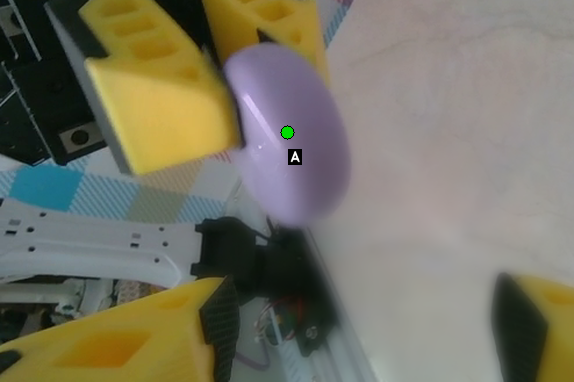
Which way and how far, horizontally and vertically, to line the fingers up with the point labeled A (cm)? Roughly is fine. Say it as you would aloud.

Left: two centimetres; up: three centimetres

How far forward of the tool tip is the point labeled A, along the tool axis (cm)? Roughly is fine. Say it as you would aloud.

Two centimetres

